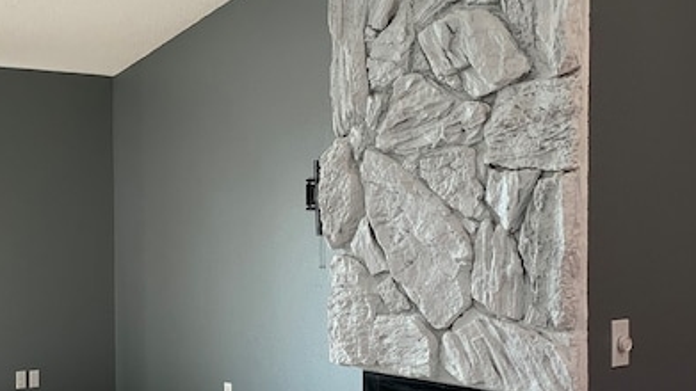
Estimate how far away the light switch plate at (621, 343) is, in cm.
240.6
